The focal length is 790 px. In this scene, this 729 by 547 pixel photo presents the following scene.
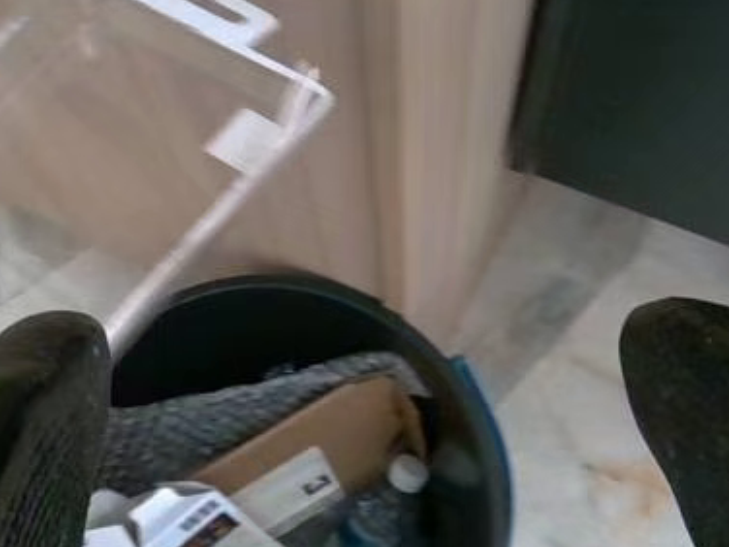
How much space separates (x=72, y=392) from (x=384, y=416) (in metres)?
0.543

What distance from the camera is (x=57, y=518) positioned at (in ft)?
0.245

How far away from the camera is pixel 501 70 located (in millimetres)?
501

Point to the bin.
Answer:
(468, 472)

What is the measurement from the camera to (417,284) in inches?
21.52

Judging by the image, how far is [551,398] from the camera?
2.552ft

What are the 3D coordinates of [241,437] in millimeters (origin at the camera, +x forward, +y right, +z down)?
(548, -88, 115)

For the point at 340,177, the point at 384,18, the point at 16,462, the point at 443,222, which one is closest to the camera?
the point at 16,462

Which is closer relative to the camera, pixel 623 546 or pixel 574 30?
pixel 574 30

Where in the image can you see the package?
(43, 161)

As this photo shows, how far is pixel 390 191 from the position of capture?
423 millimetres

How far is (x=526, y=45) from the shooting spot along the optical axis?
53.1cm

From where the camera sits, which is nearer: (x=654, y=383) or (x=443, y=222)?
(x=654, y=383)

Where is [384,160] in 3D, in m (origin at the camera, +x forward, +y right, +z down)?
(0.399, 0.009, -0.057)

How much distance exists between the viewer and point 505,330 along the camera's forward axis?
0.813m

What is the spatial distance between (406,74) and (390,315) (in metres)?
0.233

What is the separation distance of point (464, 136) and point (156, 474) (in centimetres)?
30.2

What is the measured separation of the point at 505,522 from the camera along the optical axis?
463 millimetres
